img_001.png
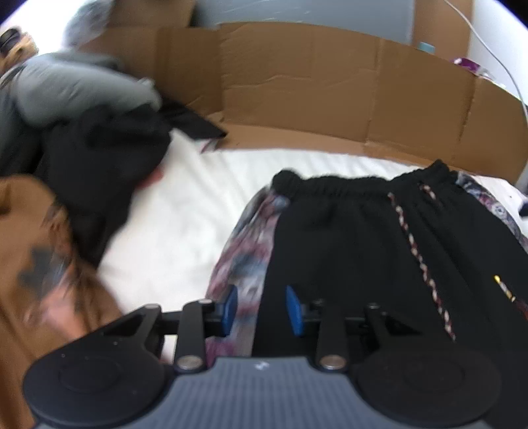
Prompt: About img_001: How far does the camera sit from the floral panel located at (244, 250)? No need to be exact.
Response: Approx. 0.18 meters.

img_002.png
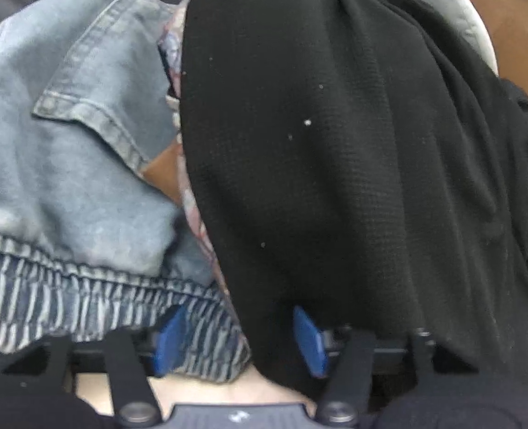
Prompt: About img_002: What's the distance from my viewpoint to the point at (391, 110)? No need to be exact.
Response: Approx. 0.14 meters.

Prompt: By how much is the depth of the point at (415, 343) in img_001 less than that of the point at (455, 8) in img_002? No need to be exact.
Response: 0.24 meters.

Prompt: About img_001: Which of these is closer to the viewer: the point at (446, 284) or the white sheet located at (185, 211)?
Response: The point at (446, 284).

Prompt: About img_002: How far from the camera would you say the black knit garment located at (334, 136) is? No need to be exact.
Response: Approx. 0.11 meters.

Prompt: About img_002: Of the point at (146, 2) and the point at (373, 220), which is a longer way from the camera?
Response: The point at (146, 2).

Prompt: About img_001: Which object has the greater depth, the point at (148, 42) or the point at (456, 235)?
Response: The point at (148, 42).

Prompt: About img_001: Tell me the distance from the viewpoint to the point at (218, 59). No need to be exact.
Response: Approx. 0.37 meters.

